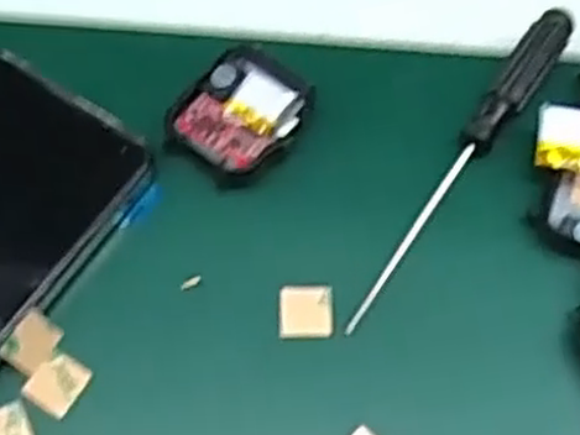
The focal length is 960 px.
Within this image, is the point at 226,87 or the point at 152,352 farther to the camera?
the point at 226,87

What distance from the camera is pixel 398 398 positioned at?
28.5 centimetres

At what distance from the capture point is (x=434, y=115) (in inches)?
12.62

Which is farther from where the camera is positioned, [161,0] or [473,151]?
[161,0]

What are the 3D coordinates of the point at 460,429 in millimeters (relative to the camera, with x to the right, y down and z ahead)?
(50, 62, 281)

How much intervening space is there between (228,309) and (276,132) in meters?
0.059

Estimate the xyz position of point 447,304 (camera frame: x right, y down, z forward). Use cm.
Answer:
(4.8, 2.7, 29.6)

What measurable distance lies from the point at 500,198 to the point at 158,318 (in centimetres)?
11.5

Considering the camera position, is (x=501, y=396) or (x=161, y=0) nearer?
(x=501, y=396)

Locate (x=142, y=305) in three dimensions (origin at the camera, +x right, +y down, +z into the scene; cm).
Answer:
(-4.5, 2.7, 29.3)

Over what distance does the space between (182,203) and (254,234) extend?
0.025m

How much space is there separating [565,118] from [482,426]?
10.1 cm

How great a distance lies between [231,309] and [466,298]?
0.073m

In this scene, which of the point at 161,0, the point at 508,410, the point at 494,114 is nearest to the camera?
the point at 508,410

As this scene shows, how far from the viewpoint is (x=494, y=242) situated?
0.996 ft

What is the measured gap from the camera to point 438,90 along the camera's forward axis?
0.324 metres

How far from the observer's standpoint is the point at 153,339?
0.950ft

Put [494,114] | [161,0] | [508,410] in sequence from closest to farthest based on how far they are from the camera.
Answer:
[508,410], [494,114], [161,0]

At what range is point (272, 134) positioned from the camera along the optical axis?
31.0 centimetres

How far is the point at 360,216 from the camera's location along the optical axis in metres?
0.308

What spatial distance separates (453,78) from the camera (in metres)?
0.325

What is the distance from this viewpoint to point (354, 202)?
0.310 meters

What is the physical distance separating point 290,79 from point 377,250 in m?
0.066
